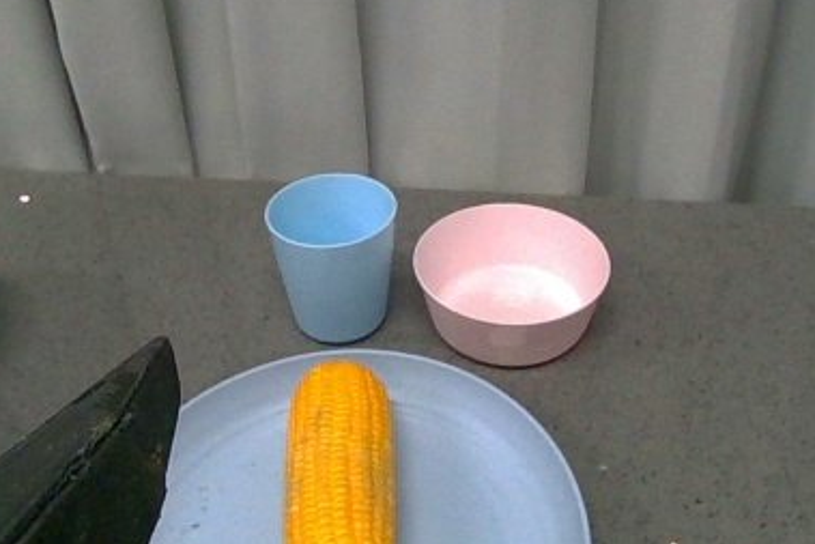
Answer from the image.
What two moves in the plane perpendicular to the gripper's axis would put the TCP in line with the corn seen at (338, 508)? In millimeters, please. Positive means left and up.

53, -242

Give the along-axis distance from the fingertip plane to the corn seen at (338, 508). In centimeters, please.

16.9

